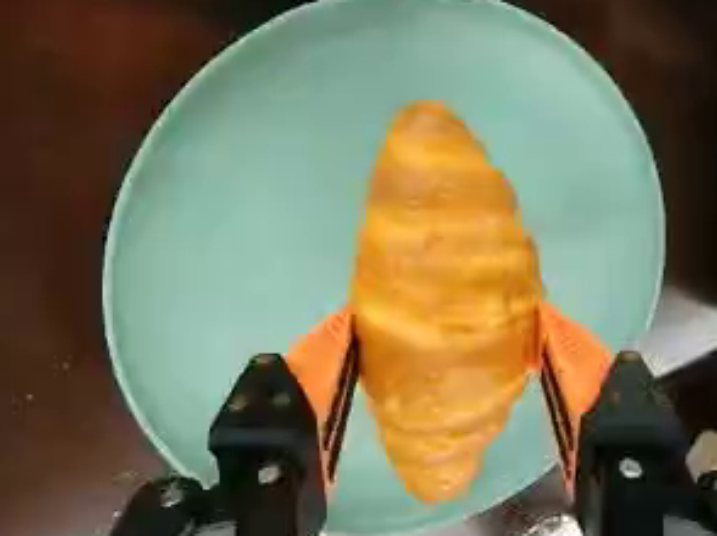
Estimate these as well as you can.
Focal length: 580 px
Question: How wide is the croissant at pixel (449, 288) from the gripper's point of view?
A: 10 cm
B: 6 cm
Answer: B

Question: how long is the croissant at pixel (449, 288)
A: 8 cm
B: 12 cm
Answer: B

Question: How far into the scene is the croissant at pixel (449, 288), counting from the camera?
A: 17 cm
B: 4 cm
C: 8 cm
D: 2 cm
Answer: A

